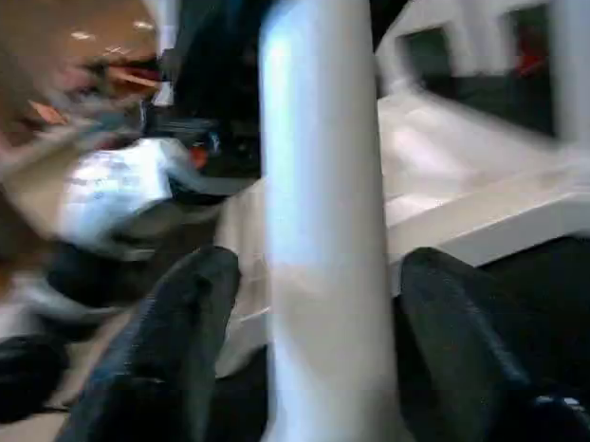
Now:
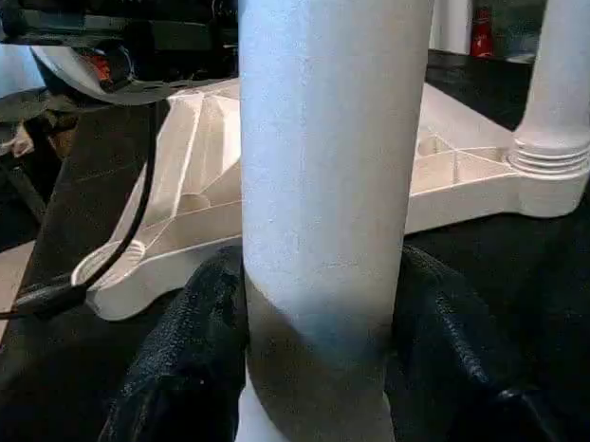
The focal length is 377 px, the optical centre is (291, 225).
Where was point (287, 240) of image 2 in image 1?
moved
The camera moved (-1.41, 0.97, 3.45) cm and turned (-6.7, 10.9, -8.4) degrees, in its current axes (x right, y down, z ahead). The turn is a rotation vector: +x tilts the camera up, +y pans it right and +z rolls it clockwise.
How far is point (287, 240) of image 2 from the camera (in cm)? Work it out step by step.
Same point in image 1: it moved, so can't triangulate
Estimated depth ≈ 7.8 cm
